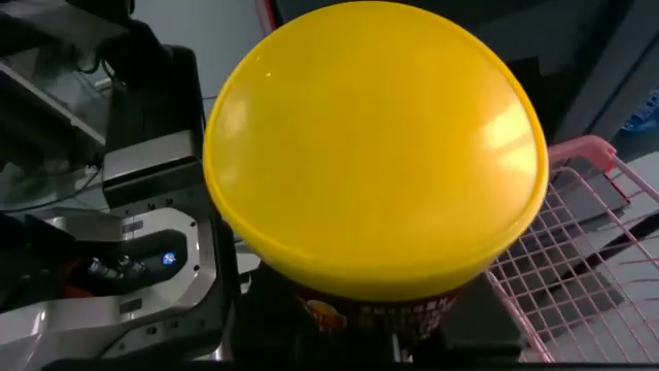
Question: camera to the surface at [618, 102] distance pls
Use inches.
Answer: approx. 14.6 inches

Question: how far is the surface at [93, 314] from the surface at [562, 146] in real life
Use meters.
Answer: approx. 0.557 meters

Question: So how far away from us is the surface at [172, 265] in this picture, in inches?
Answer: approx. 15.7 inches

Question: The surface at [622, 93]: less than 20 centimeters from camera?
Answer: no

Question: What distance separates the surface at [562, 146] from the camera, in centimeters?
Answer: approx. 40.3 centimeters

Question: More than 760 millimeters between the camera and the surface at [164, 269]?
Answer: no

